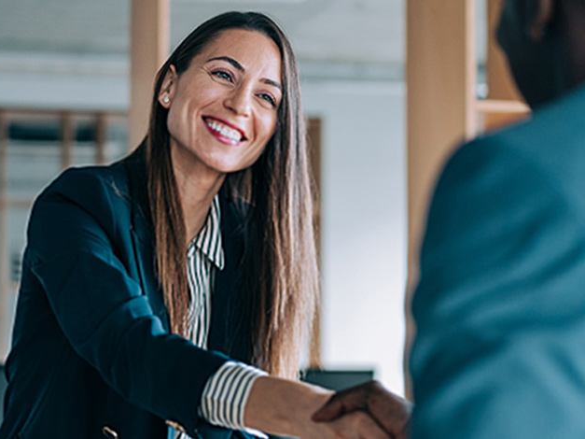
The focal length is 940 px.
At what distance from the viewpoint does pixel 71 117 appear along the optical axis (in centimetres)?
893

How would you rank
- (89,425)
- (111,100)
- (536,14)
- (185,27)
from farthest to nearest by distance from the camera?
(111,100) → (185,27) → (89,425) → (536,14)

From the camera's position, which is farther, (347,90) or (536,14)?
(347,90)

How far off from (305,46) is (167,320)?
669cm

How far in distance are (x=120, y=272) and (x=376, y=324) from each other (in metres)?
8.15

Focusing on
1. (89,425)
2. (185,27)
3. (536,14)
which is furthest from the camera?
(185,27)

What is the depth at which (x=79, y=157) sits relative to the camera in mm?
9094

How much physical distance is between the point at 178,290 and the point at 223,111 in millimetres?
281

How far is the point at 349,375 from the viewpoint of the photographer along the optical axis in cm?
302

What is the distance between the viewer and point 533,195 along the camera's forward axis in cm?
53

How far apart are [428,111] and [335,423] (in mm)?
2157

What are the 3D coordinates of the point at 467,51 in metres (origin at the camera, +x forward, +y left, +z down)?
(3.01, -0.57, -0.54)

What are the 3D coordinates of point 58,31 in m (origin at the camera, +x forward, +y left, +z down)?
(7.38, 1.83, -1.47)

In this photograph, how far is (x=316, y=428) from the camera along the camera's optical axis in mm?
1120

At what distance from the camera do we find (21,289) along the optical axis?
1391mm

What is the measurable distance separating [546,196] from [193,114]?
39.2 inches

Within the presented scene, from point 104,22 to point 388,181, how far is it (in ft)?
11.1

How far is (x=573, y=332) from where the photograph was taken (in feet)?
1.69

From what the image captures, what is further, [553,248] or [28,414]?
[28,414]

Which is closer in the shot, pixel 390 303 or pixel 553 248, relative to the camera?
pixel 553 248

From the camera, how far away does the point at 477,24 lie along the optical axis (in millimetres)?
6921

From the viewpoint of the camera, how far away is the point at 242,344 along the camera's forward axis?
4.87ft

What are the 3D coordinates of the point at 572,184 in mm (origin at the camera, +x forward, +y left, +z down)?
(524, -157, -20)
